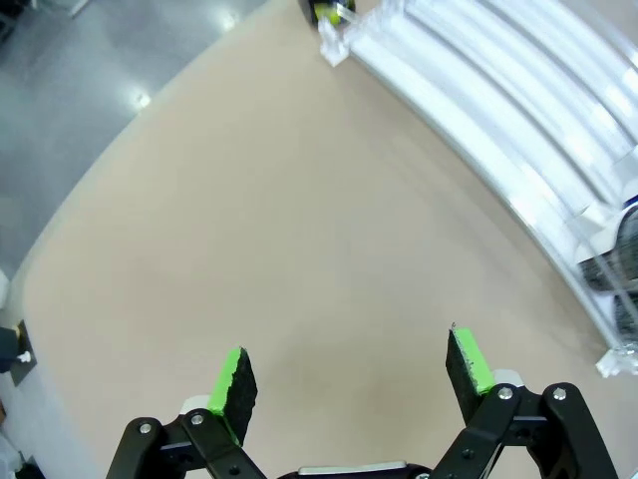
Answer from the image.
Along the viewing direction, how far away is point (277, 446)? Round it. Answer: 27 cm
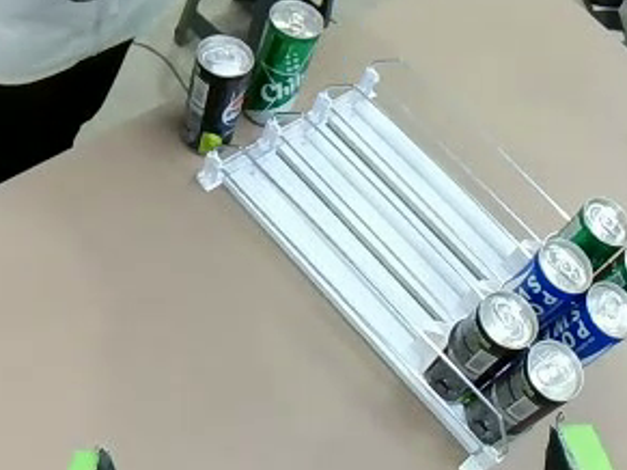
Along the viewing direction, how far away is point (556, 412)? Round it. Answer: 70 cm
